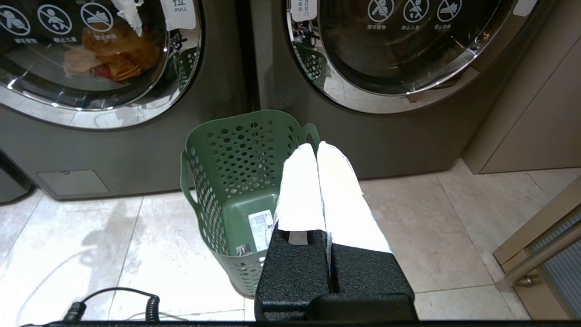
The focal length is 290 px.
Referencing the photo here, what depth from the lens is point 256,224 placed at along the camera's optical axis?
0.892 m

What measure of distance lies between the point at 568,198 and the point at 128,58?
38.70 inches

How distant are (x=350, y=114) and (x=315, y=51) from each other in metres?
0.208

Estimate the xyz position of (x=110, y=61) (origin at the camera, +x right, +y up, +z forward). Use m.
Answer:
(-0.392, 0.222, 0.642)

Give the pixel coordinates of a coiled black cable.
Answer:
(152, 305)

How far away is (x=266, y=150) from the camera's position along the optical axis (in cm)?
84.7

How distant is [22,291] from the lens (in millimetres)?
767

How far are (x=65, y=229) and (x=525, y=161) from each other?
1503mm

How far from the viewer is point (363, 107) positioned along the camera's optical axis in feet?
2.464

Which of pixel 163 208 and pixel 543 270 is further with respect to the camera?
pixel 163 208

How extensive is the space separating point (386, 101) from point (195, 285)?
2.265 ft

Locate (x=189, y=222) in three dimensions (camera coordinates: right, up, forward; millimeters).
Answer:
(-306, -184, 901)

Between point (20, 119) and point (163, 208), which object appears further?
point (163, 208)

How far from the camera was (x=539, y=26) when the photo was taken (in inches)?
26.42

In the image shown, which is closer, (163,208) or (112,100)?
(112,100)

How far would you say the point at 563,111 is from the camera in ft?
2.686

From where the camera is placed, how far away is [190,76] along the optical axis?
67.9 cm

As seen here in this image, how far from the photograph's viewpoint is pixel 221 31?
0.629m
